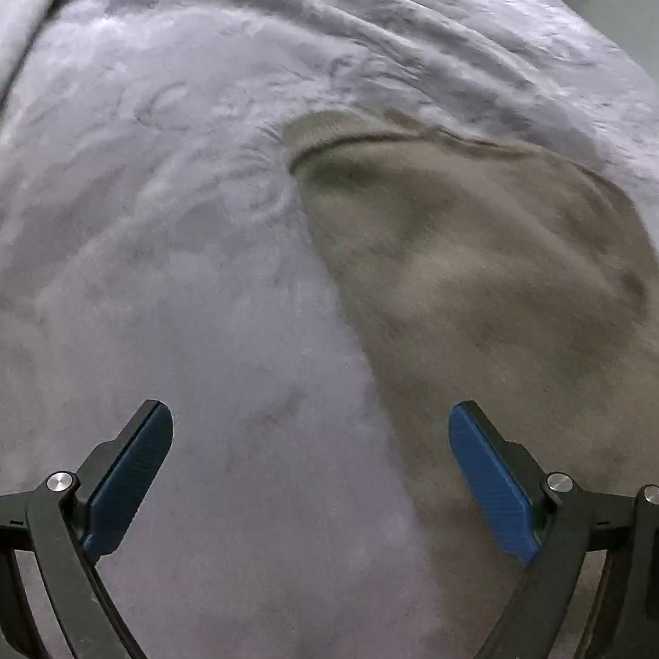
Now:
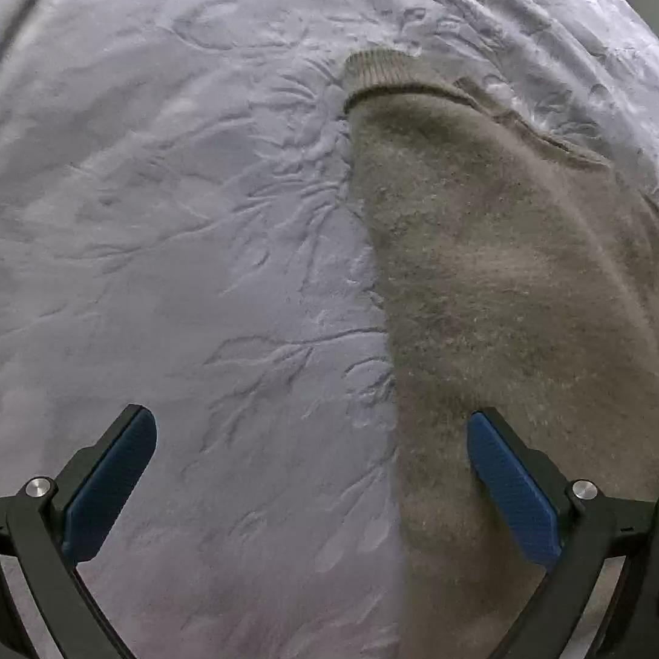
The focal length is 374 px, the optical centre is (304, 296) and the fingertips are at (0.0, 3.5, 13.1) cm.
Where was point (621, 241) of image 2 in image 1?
[562, 215]
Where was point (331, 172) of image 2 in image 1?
[294, 223]
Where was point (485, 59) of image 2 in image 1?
[412, 88]
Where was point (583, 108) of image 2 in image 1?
[511, 107]
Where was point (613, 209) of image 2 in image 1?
[550, 188]
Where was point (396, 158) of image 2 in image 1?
[335, 205]
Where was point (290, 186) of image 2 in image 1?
[263, 241]
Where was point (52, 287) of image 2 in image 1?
[71, 362]
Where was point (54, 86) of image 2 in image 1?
[40, 184]
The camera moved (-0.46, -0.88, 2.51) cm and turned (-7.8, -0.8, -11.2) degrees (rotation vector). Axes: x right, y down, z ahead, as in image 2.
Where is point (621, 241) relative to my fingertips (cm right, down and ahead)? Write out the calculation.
In image 1: (562, 215)
Lens distortion: too large to triangulate
Depth: about 14.1 cm
Right of the camera: about 16.5 cm
Down from the camera: about -2.9 cm
From the fingertips = (right, down, depth) - fingertips = (16.5, -2.9, 14.1) - (0.0, 3.5, 13.1) = (16.5, -6.4, 1.0) cm
Between the fingers? no
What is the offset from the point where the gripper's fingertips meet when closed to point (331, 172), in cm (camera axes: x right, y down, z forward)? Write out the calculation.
In image 1: (294, 223)
Lens distortion: too large to triangulate
Depth: about 16.1 cm
Right of the camera: about 1.2 cm
Down from the camera: about -5.5 cm
From the fingertips = (right, down, depth) - fingertips = (1.2, -5.5, 16.1) - (0.0, 3.5, 13.1) = (1.2, -9.0, 3.0) cm
Between the fingers? no
